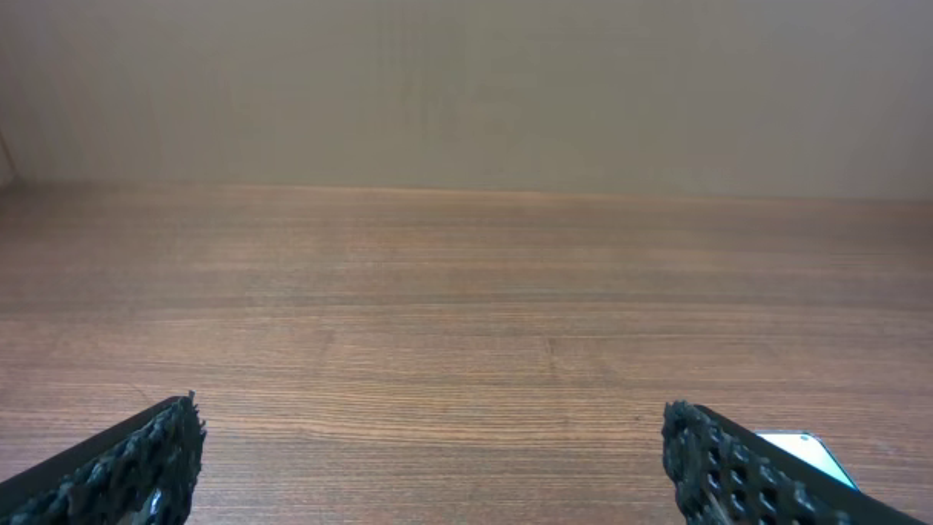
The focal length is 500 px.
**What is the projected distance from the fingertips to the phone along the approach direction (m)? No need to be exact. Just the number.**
0.15

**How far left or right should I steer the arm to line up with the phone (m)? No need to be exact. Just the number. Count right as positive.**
0.22

